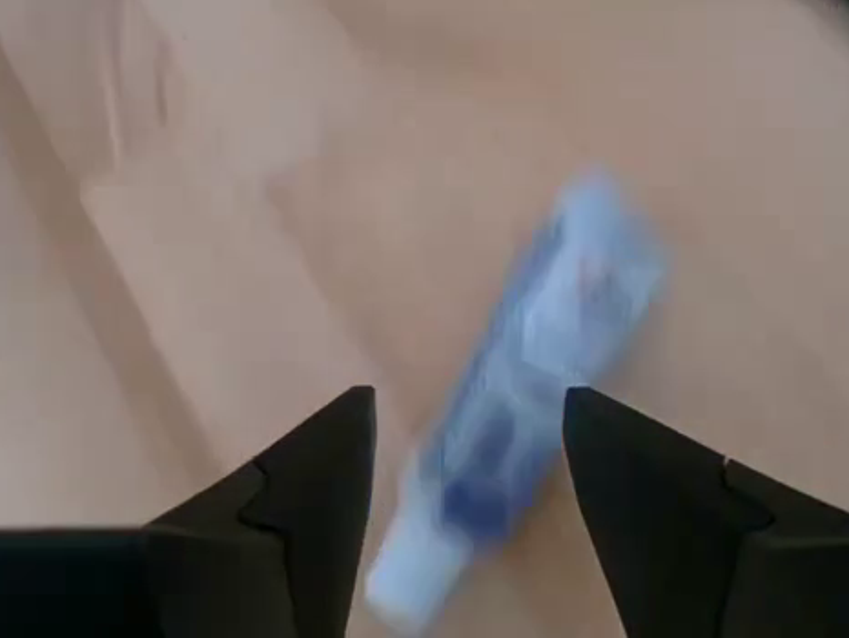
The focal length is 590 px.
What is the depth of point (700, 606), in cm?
6.4
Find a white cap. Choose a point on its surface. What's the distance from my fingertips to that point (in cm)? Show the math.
Where the fingertips would meet: pixel (475, 419), depth ≈ 11.0 cm
White cap: pixel (425, 555), depth ≈ 13.1 cm
Ahead = object depth − fingertip depth = 13.1 − 11.0 = 2.1 cm
Right of the fingertips ≈ -0.9 cm
Down from the fingertips ≈ 3.4 cm
Total distance = √(ahead² + right² + down²) = √(2.1² + (-0.9)² + 3.4²) = 4.1 cm
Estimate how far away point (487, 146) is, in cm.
16.9
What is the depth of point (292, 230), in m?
0.171
